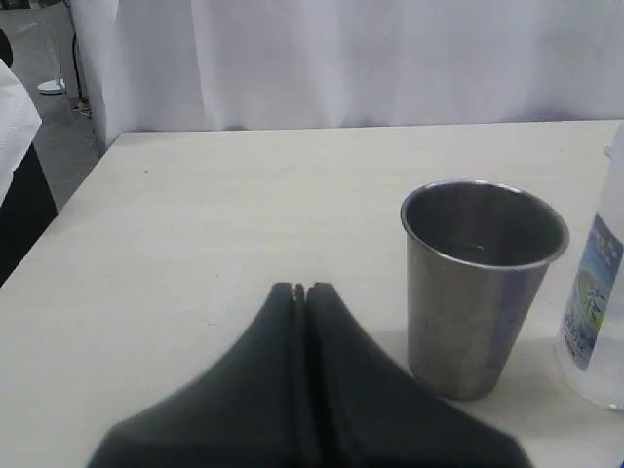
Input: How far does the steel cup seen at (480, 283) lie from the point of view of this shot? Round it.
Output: 24 cm
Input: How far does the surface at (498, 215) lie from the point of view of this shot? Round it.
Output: 30 cm
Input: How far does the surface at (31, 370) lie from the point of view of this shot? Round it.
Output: 34 cm
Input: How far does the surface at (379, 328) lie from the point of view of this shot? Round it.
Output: 37 cm
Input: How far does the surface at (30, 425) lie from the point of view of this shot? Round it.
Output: 30 cm
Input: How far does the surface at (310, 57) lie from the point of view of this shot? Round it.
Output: 63 cm
